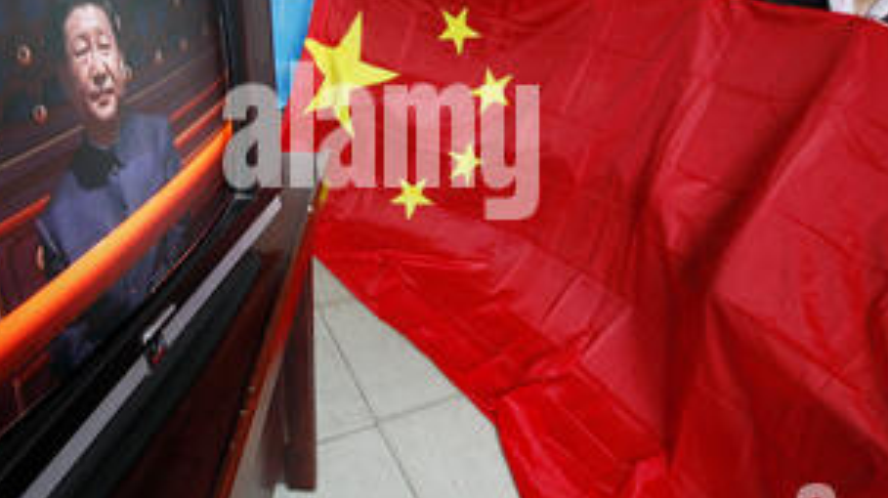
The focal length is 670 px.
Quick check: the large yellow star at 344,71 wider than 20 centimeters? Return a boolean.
True

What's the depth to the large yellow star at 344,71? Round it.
220 centimeters

